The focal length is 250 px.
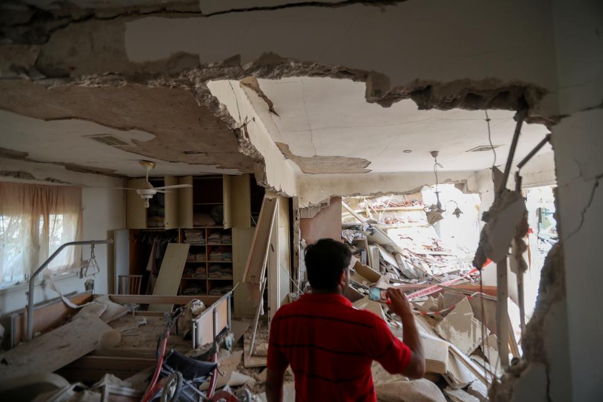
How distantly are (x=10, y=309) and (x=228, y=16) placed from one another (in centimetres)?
411

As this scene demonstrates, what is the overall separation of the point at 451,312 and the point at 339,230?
8.05 ft

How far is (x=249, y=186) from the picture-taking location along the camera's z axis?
4.77 metres

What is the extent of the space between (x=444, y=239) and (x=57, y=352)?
508 inches

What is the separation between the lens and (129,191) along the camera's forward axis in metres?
4.86

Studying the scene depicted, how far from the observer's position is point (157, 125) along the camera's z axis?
183 cm

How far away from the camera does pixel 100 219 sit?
14.1 ft

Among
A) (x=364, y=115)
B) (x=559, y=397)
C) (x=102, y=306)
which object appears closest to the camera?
(x=559, y=397)

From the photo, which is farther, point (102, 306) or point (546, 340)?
point (102, 306)

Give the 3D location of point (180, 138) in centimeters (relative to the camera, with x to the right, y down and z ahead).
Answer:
(-103, -53, 215)

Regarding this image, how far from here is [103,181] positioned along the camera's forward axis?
14.5ft

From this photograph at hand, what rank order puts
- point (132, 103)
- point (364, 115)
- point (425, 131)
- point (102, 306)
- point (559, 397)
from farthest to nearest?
point (102, 306) → point (425, 131) → point (364, 115) → point (132, 103) → point (559, 397)

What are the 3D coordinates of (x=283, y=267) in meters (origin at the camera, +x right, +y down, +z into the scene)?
(-0.29, 1.06, 4.06)

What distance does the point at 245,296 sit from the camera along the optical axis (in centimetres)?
461

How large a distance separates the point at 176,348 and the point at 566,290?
3.00 m

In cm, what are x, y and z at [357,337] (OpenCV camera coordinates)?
(20, 50, 92)

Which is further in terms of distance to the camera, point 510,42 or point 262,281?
point 262,281

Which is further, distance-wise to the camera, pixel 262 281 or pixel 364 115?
pixel 262 281

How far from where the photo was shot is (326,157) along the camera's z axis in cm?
339

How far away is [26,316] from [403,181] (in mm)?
5903

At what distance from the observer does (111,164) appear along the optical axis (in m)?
3.55

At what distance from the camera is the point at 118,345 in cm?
270

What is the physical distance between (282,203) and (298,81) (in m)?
2.89
